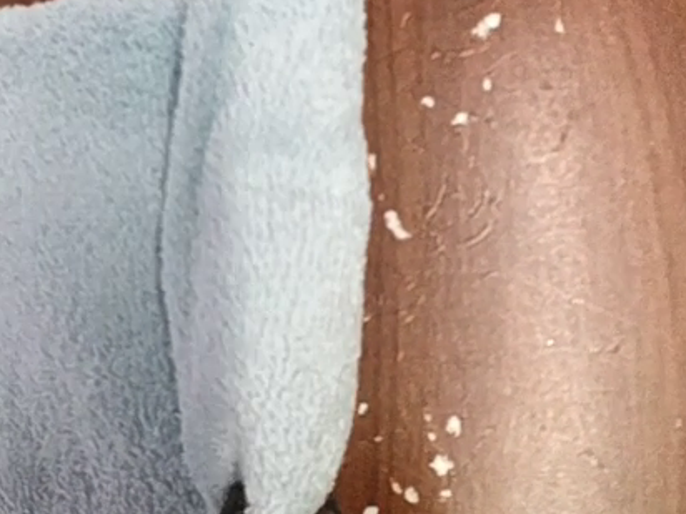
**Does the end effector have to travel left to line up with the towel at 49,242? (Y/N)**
Y

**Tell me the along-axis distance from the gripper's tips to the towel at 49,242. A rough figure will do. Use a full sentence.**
Along where the gripper points, the separation between its tips and the towel at 49,242 is 29 mm.

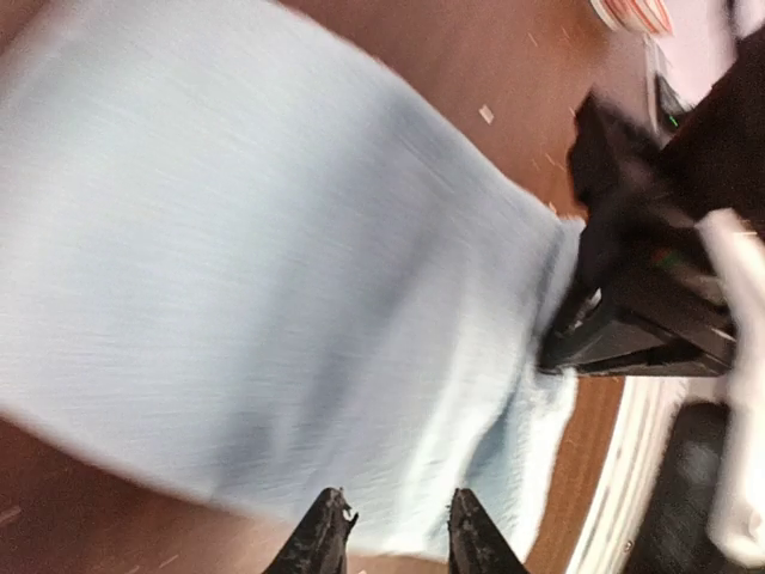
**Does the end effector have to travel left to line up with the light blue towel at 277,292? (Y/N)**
Y

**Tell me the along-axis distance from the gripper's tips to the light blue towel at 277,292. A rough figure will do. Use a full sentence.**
Along where the gripper points, the separation between its tips and the light blue towel at 277,292 is 60 mm.

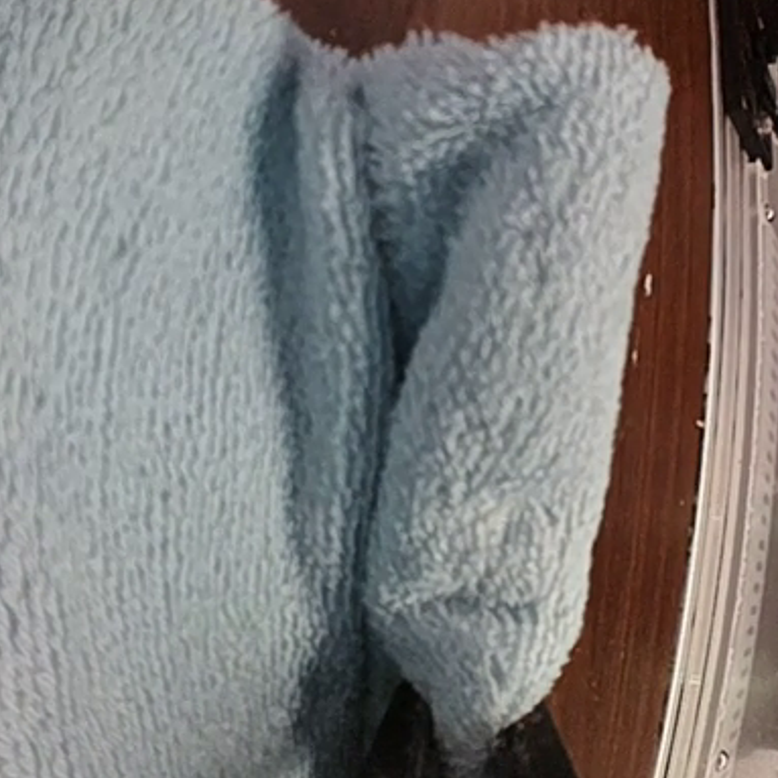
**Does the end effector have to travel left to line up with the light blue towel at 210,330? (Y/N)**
Y

